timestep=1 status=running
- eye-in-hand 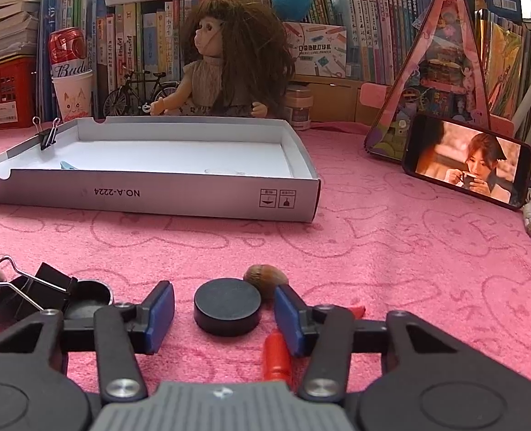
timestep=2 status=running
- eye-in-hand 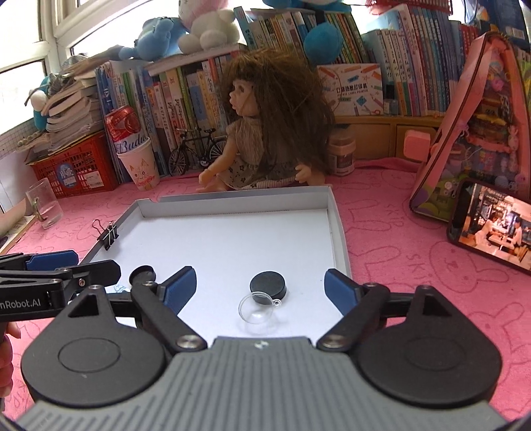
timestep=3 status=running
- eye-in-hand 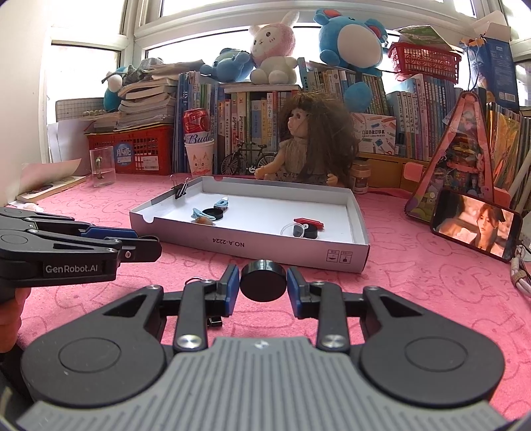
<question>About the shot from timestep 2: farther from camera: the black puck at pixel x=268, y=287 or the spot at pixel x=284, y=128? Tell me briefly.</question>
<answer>The spot at pixel x=284, y=128 is deeper.</answer>
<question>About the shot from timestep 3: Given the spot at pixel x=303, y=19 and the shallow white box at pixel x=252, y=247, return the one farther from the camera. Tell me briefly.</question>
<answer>I'd go with the spot at pixel x=303, y=19.</answer>
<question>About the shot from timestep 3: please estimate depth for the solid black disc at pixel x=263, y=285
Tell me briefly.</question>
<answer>Roughly 13.8 centimeters from the viewpoint.</answer>
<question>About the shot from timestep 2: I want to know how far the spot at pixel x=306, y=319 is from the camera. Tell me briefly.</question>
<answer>The spot at pixel x=306, y=319 sits about 19.7 centimeters away.</answer>
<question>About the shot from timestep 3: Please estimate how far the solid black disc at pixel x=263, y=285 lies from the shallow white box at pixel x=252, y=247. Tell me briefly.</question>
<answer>13.1 centimeters</answer>
